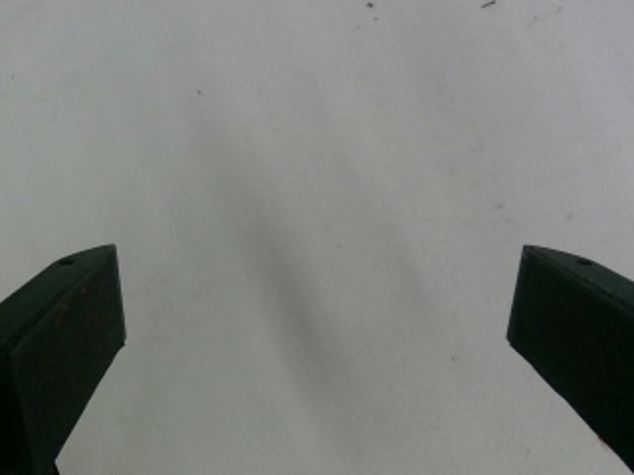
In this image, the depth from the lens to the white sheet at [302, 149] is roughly 160 millimeters.
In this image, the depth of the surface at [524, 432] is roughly 164 millimeters.
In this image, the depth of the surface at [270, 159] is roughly 160 millimeters.
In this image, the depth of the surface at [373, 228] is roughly 161 millimeters.
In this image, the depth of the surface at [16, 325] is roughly 58 millimeters.
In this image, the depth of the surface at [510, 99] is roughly 158 millimeters.
